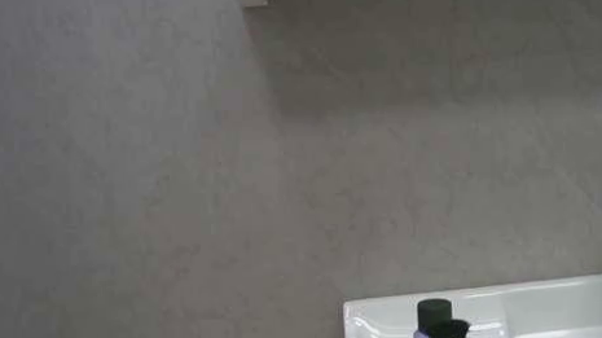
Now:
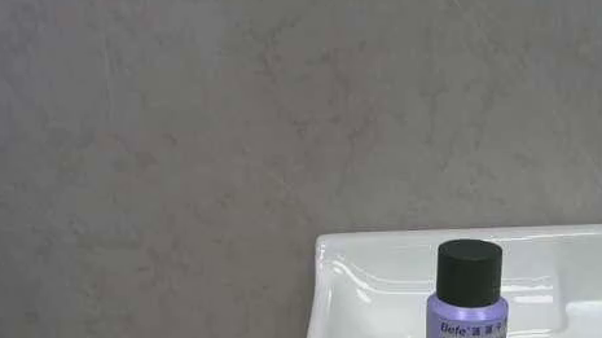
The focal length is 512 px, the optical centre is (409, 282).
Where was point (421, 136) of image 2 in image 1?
[407, 234]
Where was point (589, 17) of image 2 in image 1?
[507, 155]
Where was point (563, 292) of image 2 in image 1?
[511, 328]
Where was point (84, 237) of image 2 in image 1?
[189, 313]
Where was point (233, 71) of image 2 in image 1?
[287, 203]
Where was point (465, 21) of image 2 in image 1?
[429, 163]
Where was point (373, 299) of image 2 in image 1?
out of view
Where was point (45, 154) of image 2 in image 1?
[168, 261]
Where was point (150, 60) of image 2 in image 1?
[236, 200]
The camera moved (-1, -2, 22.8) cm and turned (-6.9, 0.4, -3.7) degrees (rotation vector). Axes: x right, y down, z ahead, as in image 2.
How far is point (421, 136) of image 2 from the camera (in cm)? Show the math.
In image 1: (407, 234)
Lens distortion: small
With the camera's turn undone = (407, 234) rotated by (6.9, -0.4, 3.7) degrees = (409, 171)
Shift in y = 171 - 136 = 35 px
Pixels from centre = 171 - 282 = -111 px
Depth = (focal length × move down - pixels from centre × move ahead) / shift = (512 × (-2) - (-111) × 22.8) / 35 = (-1024 - (-2530.8)) / 35 = 1506.8 / 35 = 43.1 cm
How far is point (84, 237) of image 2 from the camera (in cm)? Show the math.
In image 1: (189, 313)
Lens distortion: small
With the camera's turn undone = (189, 313) rotated by (6.9, -0.4, 3.7) degrees = (185, 237)
Shift in x = 185 - 84 = 101 px
Pixels from centre = 185 - 409 = -224 px
Depth = (focal length × move right - pixels from centre × move ahead) / shift = (512 × (-1) - (-224) × 22.8) / 101 = (-512 - (-5107.2)) / 101 = 4595.2 / 101 = 45.5 cm
